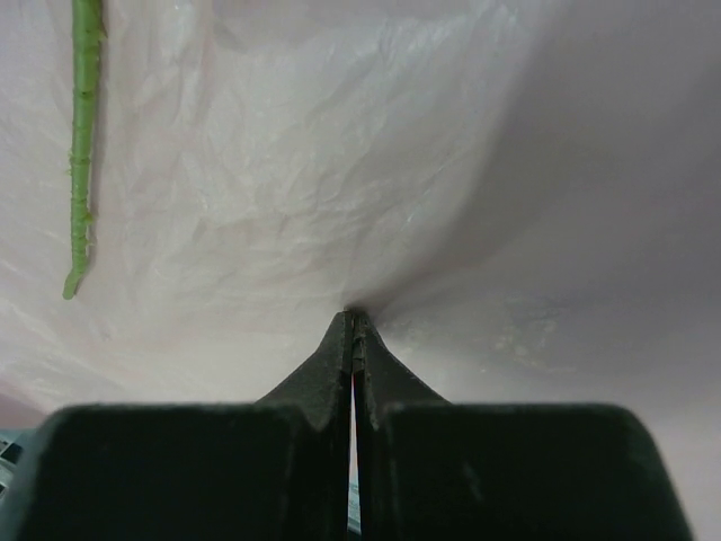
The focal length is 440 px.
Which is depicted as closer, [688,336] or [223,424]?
[223,424]

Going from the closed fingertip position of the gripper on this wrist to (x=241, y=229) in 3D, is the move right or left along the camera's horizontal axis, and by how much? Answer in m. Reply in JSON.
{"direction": "left", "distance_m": 0.035}

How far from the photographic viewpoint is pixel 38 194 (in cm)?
16.8

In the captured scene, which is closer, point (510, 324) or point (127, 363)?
point (510, 324)

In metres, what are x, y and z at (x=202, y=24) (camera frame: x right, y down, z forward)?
(-0.034, -0.054, 0.096)

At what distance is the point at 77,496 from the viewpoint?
0.030 m

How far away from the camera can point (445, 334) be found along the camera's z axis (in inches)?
5.47

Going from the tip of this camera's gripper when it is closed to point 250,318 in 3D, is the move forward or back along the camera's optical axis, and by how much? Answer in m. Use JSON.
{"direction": "forward", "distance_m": 0.026}

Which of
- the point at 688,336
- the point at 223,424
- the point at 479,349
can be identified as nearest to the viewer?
the point at 223,424

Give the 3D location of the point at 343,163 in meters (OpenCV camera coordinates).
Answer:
(-0.004, -0.026, 0.108)

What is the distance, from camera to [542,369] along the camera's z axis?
13.4cm

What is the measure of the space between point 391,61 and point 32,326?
30.5cm

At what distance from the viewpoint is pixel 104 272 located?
194 mm

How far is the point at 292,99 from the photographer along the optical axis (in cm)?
10.1

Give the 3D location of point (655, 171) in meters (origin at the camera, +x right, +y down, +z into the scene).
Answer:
(0.057, -0.019, 0.083)

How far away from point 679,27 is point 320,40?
6.2 centimetres

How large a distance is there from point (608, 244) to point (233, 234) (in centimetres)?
10.6

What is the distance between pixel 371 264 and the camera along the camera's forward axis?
0.129 m

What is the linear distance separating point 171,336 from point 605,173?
197mm

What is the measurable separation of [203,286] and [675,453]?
0.566 ft

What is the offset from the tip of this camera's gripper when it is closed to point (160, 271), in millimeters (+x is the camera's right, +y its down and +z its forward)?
(-77, -18, 26)

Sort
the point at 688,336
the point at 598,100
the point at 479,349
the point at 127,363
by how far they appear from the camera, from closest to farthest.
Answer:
the point at 598,100, the point at 688,336, the point at 479,349, the point at 127,363

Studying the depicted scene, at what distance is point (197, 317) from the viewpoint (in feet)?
0.628

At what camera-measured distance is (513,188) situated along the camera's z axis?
97 millimetres

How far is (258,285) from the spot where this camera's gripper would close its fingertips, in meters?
0.037

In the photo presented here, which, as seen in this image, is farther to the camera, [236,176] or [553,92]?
[236,176]

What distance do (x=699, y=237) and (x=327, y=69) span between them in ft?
0.276
